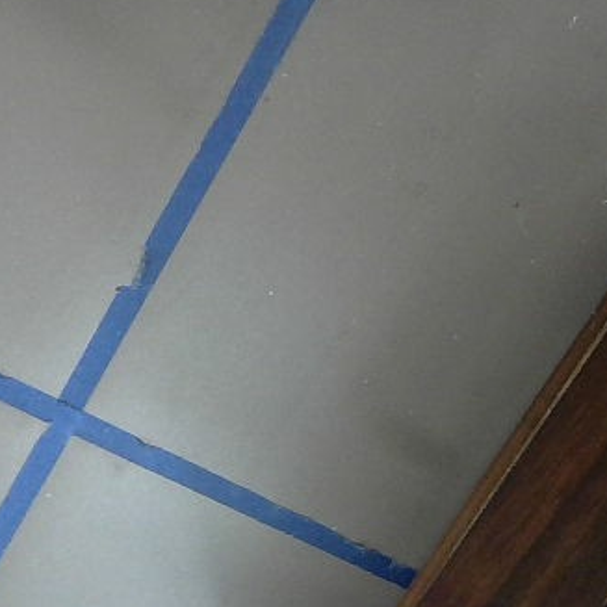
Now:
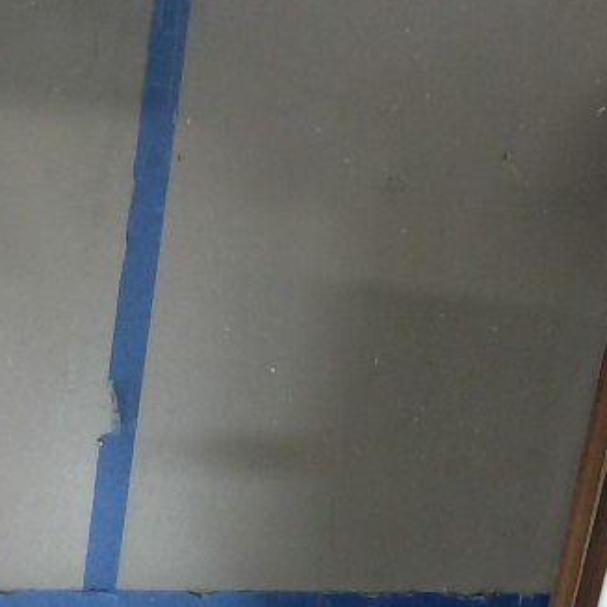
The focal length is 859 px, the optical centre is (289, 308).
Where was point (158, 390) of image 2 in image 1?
[178, 270]
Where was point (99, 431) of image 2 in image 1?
[120, 282]
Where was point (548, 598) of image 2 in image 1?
[414, 574]
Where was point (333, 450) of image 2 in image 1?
[291, 376]
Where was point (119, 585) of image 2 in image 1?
[86, 408]
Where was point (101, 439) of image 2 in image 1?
[119, 288]
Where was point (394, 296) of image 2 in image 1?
[387, 276]
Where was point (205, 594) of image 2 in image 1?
[147, 446]
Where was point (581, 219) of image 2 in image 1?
[559, 280]
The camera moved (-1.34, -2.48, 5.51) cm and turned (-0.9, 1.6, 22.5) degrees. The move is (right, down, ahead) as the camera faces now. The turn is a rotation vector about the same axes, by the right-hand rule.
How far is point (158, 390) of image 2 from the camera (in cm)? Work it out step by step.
Match in image 1: (178, 270)
Lens distortion: small
With the camera's turn undone = (178, 270) rotated by (0.9, -1.6, -22.5) degrees = (145, 307)
Disparity in y = 307 - 390 = -83 px
Pixels from centre = 307 - 308 = -1 px
Depth = (focal length * move down - pixels from centre * move ahead) / disparity = (859 * (-2.48) - (-1) * 5.51) / (-83) = (-2130.32 - (-5.51)) / (-83) = -2124.81 / (-83) = 25.6 cm
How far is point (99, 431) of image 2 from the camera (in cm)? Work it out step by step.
Match in image 1: (120, 282)
Lens distortion: small
With the camera's turn undone = (120, 282) rotated by (0.9, -1.6, -22.5) degrees = (96, 340)
Disparity in y = 340 - 431 = -91 px
Pixels from centre = 340 - 308 = 32 px
Depth = (focal length * move down - pixels from centre * move ahead) / disparity = (859 * (-2.48) - 32 * 5.51) / (-91) = (-2130.32 - 176.32) / (-91) = -2306.64 / (-91) = 25.3 cm
